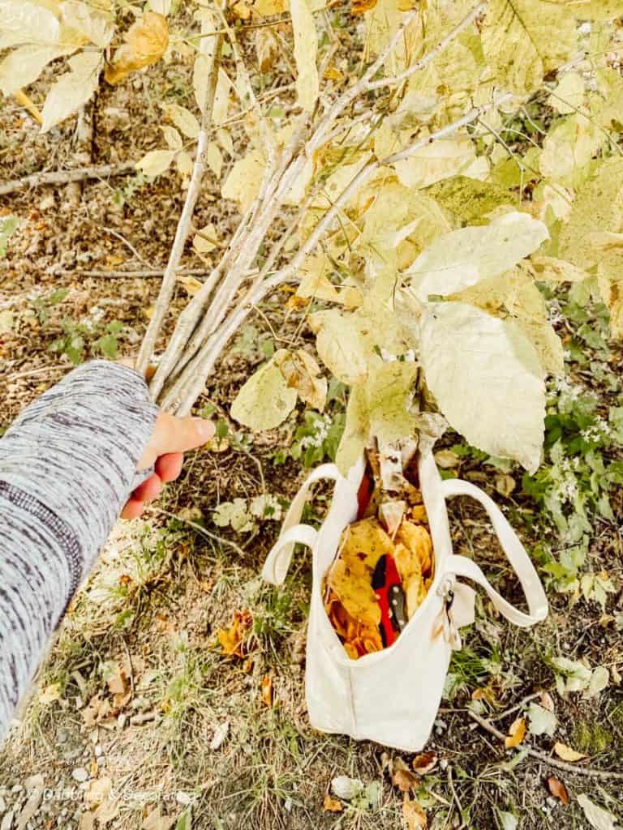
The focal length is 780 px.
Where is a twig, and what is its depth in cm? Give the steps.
Pixel: (183, 219)
Endpoints: (143, 371), (221, 37)
Span in pixels = √((221 − 143)² + (371 − 37)²) = 343 px
Physical span ≈ 30.8 cm
Depth = focal length × physical span / span in pixels = 780 × 30.8 / 343 = 70.0 cm
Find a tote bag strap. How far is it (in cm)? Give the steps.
Pixel: (511, 554)
Endpoints: (456, 479), (534, 623)
Span in pixels = √((534 − 456)² + (623 − 479)²) = 164 px
Physical span ≈ 21.3 cm
Depth = focal length × physical span / span in pixels = 780 × 21.3 / 164 = 101.3 cm
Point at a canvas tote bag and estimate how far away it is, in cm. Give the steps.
Pixel: (427, 636)
Endpoints: (359, 738), (431, 455)
Span in pixels = √((431 − 359)² + (738 − 455)²) = 292 px
Physical span ≈ 37.8 cm
Depth = focal length × physical span / span in pixels = 780 × 37.8 / 292 = 101.0 cm
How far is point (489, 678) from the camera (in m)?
1.194
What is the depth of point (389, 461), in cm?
103.6
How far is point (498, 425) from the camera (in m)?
0.423
